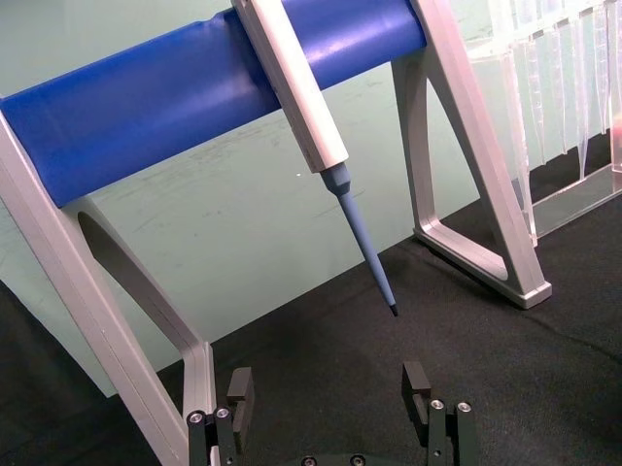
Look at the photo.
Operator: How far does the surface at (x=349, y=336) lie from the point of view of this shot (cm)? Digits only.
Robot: 34.6
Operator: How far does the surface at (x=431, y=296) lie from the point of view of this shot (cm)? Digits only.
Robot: 35.0
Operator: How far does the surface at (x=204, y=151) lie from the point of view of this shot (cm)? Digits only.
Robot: 63.6
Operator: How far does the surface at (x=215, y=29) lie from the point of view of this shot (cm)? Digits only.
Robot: 23.5
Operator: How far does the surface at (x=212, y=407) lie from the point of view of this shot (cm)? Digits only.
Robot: 32.4
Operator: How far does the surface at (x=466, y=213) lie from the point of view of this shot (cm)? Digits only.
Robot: 45.1
